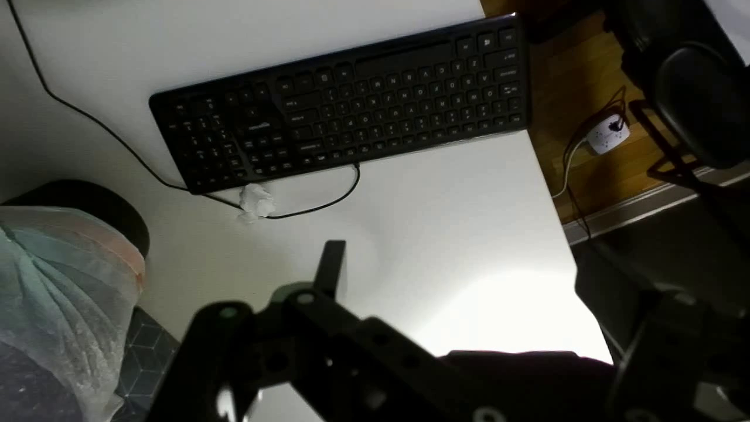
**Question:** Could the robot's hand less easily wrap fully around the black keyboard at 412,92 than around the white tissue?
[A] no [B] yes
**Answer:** B

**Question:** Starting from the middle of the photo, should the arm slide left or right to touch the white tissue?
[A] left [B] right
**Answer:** A

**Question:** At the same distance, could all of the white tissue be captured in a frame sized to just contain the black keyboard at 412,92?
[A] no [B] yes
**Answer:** B

